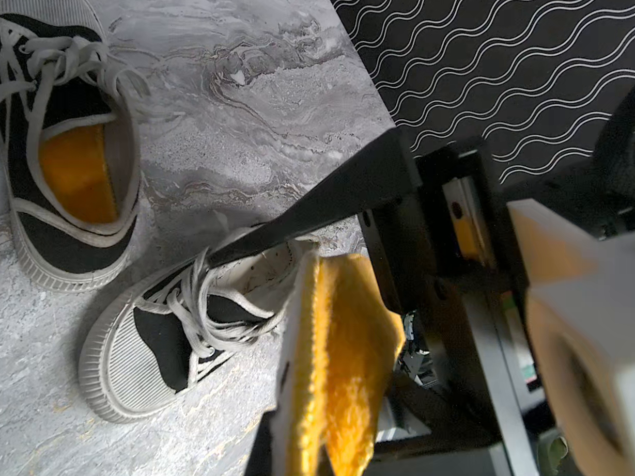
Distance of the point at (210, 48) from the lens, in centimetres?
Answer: about 41.1 centimetres
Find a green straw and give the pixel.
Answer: not in the image
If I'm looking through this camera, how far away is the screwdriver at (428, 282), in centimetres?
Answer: screwdriver not found
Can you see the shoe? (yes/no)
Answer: yes
